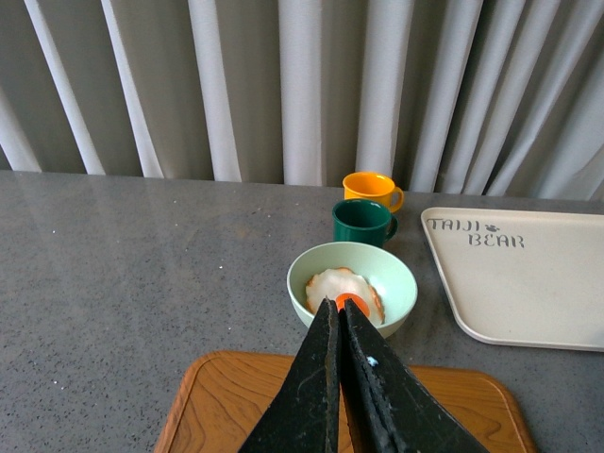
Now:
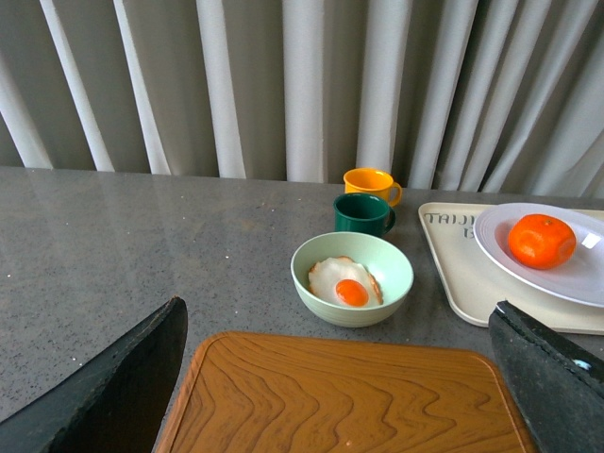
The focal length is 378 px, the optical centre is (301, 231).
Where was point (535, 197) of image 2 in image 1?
[542, 201]
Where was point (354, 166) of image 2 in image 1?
[353, 169]
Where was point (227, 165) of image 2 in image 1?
[222, 168]
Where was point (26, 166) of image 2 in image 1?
[14, 169]
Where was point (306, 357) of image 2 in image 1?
hidden
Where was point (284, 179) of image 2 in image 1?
[281, 182]
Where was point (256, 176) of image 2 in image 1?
[252, 180]
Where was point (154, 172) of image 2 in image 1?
[146, 175]
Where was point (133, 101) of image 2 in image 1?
[123, 102]
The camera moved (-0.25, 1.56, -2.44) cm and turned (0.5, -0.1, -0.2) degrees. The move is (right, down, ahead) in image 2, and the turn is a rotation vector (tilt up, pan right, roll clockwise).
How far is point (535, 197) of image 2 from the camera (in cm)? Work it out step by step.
Same point in image 1: (542, 201)
Lens distortion: small
With the camera's turn undone = (542, 201) rotated by (-0.5, 0.1, 0.2) degrees = (543, 205)
Disparity in x = 543 - 535 = 8 px, too small to triangulate
Estimated depth ~ 66.7 cm
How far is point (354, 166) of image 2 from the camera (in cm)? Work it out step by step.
Same point in image 1: (353, 169)
Lens distortion: small
With the camera's turn undone = (353, 169) rotated by (-0.5, 0.1, 0.2) degrees = (354, 173)
Disparity in y = 173 - 166 = 7 px, too small to triangulate
Estimated depth ~ 72.4 cm
